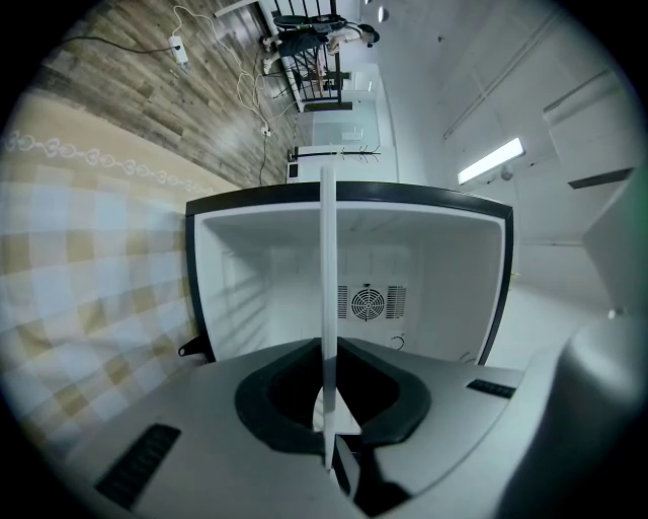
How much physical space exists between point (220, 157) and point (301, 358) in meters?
1.624

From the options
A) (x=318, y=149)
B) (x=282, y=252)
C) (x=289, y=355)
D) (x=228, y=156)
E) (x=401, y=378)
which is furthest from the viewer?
(x=318, y=149)

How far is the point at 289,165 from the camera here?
8.605 ft

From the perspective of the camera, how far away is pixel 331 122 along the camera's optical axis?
9.185ft

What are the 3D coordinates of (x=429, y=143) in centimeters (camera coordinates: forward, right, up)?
(260.1, 237.2, 267.0)

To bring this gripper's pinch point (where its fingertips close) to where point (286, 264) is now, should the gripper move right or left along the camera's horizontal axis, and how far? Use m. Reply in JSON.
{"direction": "left", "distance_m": 0.081}

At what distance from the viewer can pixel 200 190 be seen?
0.201m

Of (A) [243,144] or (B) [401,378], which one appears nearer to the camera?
(B) [401,378]

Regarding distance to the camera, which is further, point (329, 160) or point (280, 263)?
point (329, 160)

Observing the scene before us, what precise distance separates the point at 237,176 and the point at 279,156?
1.177 m

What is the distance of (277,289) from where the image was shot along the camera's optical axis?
11.16 inches

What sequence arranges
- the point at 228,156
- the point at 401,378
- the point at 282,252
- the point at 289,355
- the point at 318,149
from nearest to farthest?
the point at 401,378 < the point at 289,355 < the point at 282,252 < the point at 228,156 < the point at 318,149

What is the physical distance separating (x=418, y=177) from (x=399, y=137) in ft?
3.389

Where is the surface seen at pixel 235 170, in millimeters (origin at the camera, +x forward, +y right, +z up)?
(1254, -894, 878)

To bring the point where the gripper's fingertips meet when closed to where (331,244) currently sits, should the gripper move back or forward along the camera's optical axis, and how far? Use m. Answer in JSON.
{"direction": "back", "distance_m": 0.024}

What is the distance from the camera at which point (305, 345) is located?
3.45 inches

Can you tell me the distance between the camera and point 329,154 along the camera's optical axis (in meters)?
2.762

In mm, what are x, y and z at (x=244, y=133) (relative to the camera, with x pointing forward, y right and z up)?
(1254, -881, 1366)

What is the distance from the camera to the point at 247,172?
1.448 meters

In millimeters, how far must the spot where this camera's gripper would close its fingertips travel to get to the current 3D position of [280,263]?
194

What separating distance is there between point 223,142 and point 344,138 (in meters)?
2.753

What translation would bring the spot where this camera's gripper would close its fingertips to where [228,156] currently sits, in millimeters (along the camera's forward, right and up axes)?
(1011, -918, 1014)

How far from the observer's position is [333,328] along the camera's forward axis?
8.7cm

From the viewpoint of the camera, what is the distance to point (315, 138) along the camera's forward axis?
2850 millimetres

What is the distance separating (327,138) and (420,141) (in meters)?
2.119

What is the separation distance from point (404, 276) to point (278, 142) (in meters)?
2.727

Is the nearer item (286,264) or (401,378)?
(401,378)
